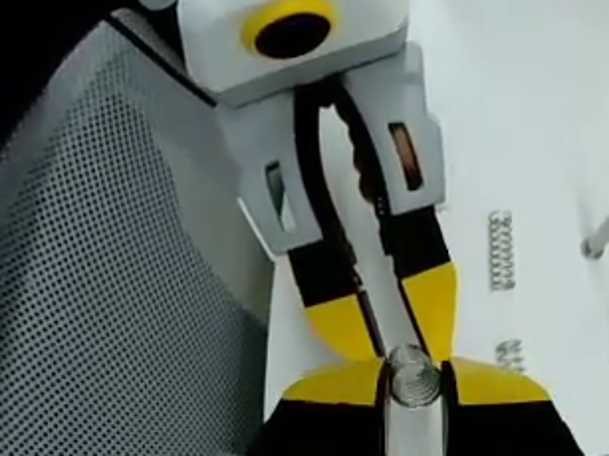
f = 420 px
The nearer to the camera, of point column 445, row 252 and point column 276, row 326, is point column 445, row 252.
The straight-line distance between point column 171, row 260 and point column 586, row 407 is 10.4 in.
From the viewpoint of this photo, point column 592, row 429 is 7.3 in away.
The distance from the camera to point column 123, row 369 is 8.1 in.
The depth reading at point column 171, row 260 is 9.8 in.
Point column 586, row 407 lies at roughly 7.6 in from the camera.
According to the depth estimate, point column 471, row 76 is 13.0 in from the camera.
